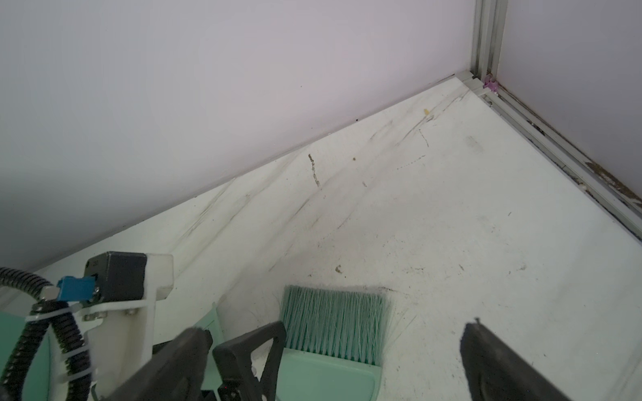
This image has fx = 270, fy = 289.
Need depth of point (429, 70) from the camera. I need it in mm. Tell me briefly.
460 millimetres, roughly.
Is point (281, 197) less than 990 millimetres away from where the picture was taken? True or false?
True
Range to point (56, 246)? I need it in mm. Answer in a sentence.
It's about 543 millimetres away.
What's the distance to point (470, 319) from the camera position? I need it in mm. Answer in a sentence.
That's 267 millimetres.
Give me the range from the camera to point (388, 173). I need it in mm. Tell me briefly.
Roughly 387 millimetres.
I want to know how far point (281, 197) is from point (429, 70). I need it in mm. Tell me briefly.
About 328 millimetres, straight-line.
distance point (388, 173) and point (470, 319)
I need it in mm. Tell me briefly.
Roughly 194 millimetres.
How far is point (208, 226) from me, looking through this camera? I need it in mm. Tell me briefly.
Estimated at 451 millimetres.
